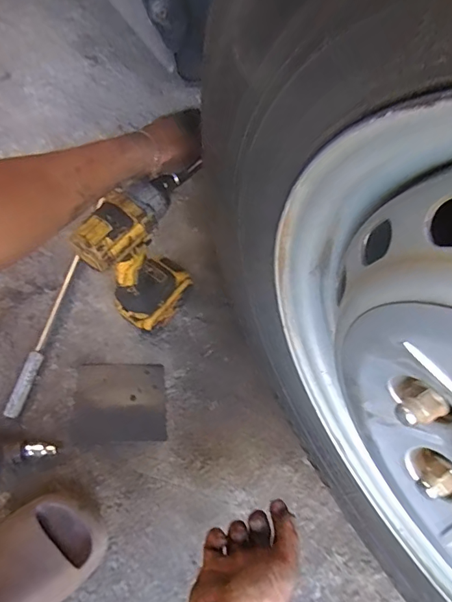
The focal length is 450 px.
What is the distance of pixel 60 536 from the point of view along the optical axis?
0.56m

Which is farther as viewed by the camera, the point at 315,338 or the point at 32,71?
the point at 32,71

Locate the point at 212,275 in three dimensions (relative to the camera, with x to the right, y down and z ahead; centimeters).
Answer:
(-2.3, -4.2, 74.6)

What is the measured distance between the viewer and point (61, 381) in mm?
687

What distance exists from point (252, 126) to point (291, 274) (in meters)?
0.14

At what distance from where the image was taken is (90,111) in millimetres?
967

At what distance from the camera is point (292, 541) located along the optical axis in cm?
41.3

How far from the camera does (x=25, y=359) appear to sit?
68.0 cm

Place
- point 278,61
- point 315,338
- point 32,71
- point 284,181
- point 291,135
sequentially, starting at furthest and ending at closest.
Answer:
point 32,71
point 315,338
point 284,181
point 291,135
point 278,61

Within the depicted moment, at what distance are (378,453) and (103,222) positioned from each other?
14.19 inches

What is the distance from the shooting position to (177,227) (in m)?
0.78

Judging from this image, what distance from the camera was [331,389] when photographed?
440mm

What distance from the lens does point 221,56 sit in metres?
0.25

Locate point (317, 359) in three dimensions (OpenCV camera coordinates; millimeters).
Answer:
(87, 55, 428)

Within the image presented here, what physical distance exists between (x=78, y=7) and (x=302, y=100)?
3.586ft

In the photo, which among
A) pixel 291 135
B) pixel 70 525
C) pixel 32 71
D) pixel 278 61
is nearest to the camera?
pixel 278 61

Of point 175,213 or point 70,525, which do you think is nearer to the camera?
point 70,525

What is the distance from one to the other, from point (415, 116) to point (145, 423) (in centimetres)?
57.3

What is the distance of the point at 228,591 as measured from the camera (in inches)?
14.91

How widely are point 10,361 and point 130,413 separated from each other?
21.0 cm

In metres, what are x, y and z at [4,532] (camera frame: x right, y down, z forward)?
(-0.276, 0.289, 0.563)

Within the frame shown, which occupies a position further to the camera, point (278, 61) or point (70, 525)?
point (70, 525)

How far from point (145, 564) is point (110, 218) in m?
0.45
